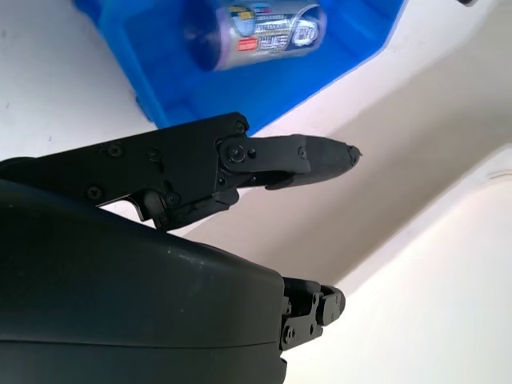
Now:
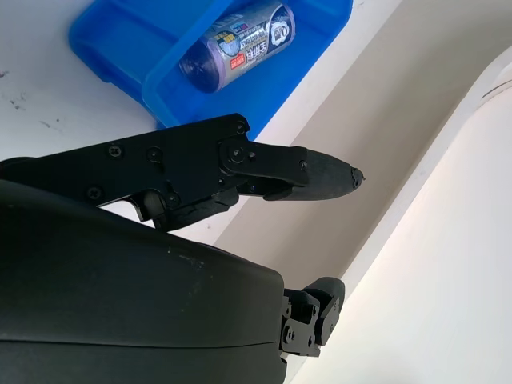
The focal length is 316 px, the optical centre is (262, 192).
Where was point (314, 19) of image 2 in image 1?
[347, 35]
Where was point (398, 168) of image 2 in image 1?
[386, 222]
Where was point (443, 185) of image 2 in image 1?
[426, 253]
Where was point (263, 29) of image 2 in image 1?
[288, 21]
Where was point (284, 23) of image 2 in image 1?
[314, 25]
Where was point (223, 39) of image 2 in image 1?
[239, 14]
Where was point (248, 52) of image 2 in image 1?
[263, 39]
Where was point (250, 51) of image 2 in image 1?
[265, 39]
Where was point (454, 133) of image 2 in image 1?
[451, 204]
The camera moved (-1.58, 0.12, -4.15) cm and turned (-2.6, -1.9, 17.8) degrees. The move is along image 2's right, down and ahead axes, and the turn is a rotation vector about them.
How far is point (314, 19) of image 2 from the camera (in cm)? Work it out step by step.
In image 1: (347, 35)
Lens distortion: small
Corrected for the turn = (347, 35) rotated by (2.6, 1.9, -17.8) degrees = (304, -5)
Disparity in y = -5 - 19 = -24 px
Pixels from centre = -5 - 192 = -197 px
Depth = (focal length · move down - pixels from centre · move ahead) / disparity = (316 · 0.12 - (-197) · (-4.15)) / (-24) = (37.92 - 817.55) / (-24) = -779.63 / (-24) = 32.5 cm
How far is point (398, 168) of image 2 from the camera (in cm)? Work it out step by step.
In image 1: (386, 222)
Lens distortion: small
Corrected for the turn = (386, 222) rotated by (2.6, 1.9, -17.8) degrees = (399, 167)
Disparity in x = 399 - 398 = 1 px, too small to triangulate
Depth by eye ≈ 69.8 cm
